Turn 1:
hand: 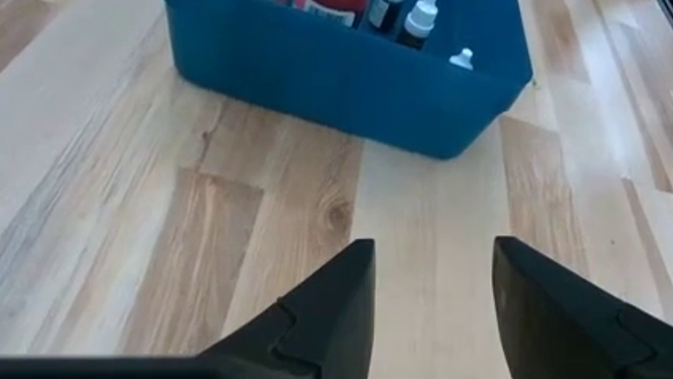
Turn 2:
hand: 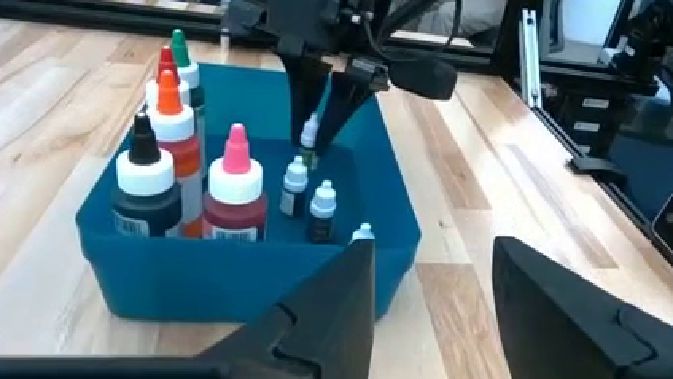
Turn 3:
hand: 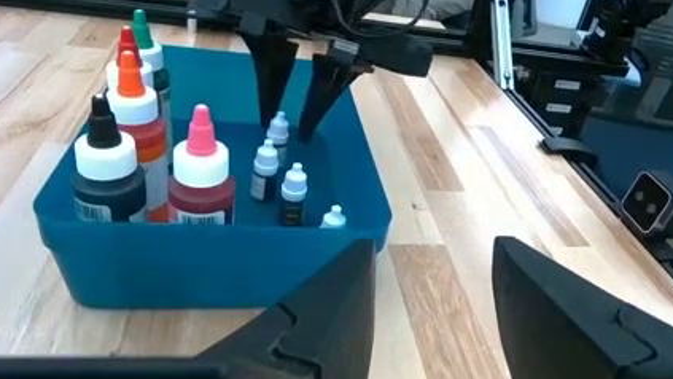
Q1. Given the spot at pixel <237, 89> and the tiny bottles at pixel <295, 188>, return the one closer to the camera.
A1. Pretty sure it's the tiny bottles at pixel <295, 188>.

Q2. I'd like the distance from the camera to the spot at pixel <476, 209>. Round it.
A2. 44 centimeters or so.

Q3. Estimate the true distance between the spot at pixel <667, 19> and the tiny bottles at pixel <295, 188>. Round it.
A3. Estimated: 160 centimeters.

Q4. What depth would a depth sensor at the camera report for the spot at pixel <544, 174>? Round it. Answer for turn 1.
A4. It's roughly 31 centimeters from the lens.

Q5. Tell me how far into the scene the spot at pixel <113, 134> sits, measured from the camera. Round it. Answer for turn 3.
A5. Its depth is about 27 centimeters.

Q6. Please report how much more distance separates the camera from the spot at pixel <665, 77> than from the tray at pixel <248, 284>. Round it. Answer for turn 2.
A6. I'd say 52 centimeters.

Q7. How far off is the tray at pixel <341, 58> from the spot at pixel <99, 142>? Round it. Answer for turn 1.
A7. Around 12 centimeters, point to point.

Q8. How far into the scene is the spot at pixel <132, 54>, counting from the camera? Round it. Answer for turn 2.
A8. Approximately 66 centimeters.

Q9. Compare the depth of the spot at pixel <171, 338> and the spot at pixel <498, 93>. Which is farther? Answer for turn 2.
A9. I'd go with the spot at pixel <498, 93>.

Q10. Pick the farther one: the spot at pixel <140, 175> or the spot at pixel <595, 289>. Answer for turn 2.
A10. My answer is the spot at pixel <140, 175>.

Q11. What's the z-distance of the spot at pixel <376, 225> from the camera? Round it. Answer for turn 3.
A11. Roughly 32 centimeters from the viewpoint.

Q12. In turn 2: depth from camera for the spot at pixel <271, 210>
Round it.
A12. The camera is 42 centimeters from the spot at pixel <271, 210>.

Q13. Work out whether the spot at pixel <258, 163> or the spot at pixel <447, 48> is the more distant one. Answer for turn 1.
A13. The more distant is the spot at pixel <447, 48>.

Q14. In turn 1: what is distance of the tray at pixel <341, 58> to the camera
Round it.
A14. Maybe 25 centimeters.

